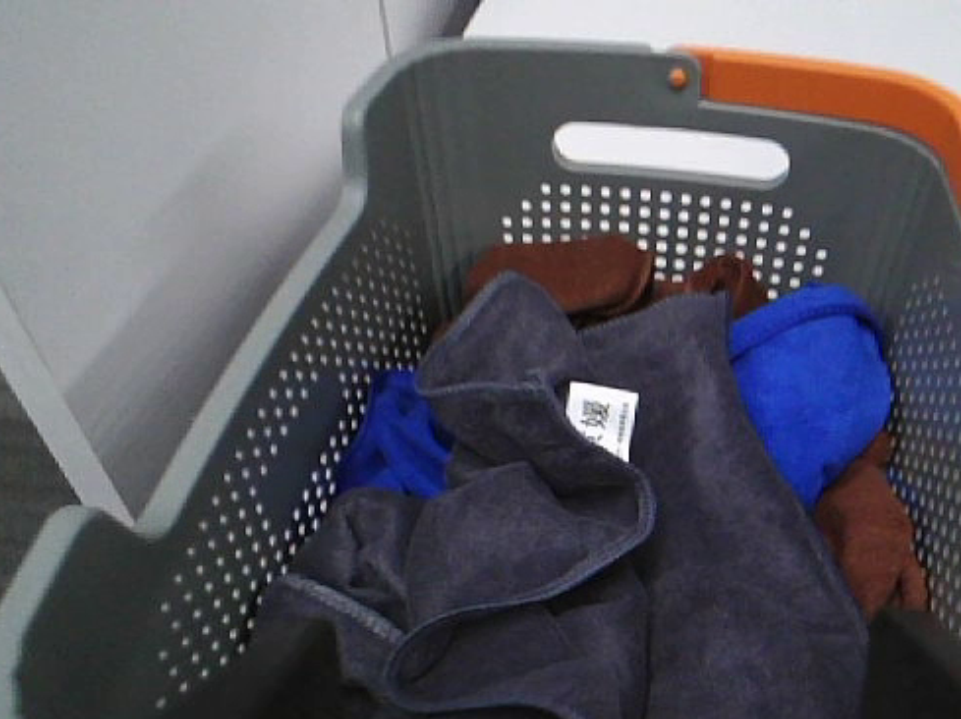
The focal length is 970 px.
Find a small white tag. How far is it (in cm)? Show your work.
Position in the image: (600, 417)
Edges: (595, 445), (605, 387)
Size in the image = sqrt((605 - 595)^2 + (445 - 387)^2) = 59 px
Physical size: about 2.2 cm
Distance from the camera = focal length * physical size / size in the image = 970 * 2.2 / 59 = 36.2 cm
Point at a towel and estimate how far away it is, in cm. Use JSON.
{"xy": [623, 592], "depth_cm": 34.9}
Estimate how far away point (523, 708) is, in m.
0.31
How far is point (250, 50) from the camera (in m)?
0.56
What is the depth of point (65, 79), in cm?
42.4
